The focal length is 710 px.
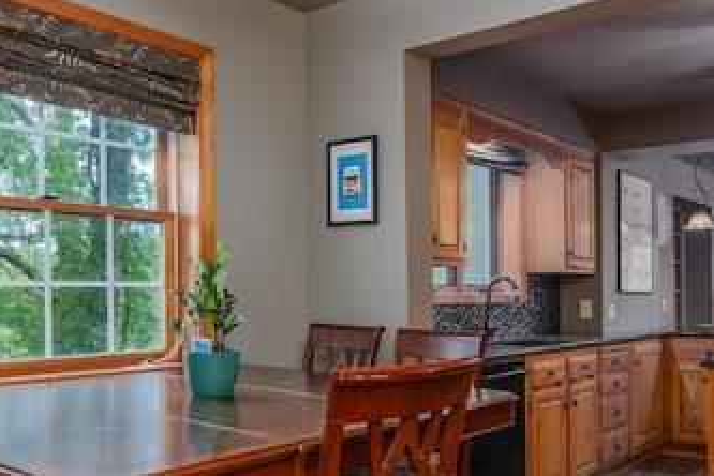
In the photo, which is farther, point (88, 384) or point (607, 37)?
point (607, 37)

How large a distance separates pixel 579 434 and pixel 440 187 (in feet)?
5.34

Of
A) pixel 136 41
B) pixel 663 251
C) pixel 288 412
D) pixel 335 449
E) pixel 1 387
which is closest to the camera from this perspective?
pixel 335 449

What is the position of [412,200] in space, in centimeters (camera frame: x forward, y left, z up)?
(322, -26, 17)

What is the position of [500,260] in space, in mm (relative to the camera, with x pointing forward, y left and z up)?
(4661, -973, -151)

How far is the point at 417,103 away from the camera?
3281mm

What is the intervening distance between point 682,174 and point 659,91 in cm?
231

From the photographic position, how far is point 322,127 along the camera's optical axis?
11.8ft

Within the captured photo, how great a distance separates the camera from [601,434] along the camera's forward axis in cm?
405

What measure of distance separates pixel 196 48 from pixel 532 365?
2164mm

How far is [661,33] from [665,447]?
2948 mm

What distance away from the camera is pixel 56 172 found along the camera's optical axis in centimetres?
298

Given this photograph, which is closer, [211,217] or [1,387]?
[1,387]

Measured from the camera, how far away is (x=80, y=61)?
9.54ft

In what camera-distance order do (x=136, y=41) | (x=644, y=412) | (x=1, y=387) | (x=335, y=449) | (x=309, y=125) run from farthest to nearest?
(x=644, y=412), (x=309, y=125), (x=136, y=41), (x=1, y=387), (x=335, y=449)

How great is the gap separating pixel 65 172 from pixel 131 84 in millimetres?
432

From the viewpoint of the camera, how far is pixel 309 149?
3653 mm

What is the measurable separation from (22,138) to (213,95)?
78 cm

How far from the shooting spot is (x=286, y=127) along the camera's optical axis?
3.60 m

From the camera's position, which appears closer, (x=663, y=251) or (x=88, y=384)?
(x=88, y=384)

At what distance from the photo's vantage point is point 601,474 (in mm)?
4157

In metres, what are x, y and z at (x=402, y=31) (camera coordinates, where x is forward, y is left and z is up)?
(3.28, -0.22, 0.93)

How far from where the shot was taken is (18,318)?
9.30 ft
